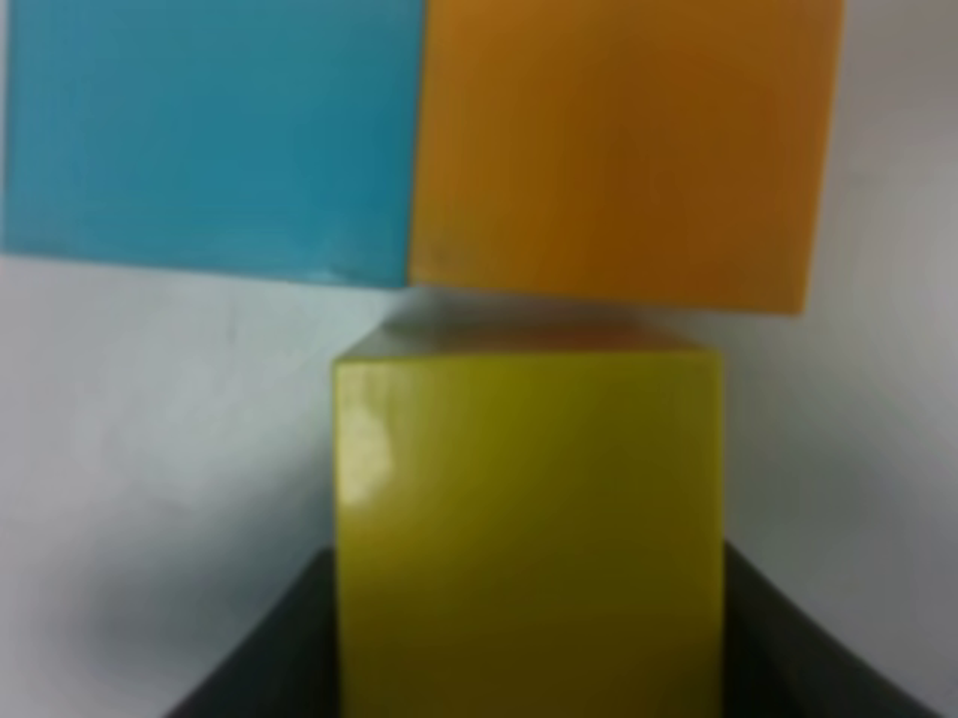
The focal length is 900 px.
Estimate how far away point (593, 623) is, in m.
0.10
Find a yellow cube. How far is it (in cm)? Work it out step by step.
Location: (530, 471)
Edges: (339, 522), (722, 522)
Size in the image = 722 - 339 = 383 px
Actual size ≈ 4.0 cm
Depth = focal length · actual size / size in the image = 900 · 4.0 / 383 = 9.4 cm
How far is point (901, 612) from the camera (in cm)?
10.0
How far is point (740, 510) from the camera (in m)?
0.13
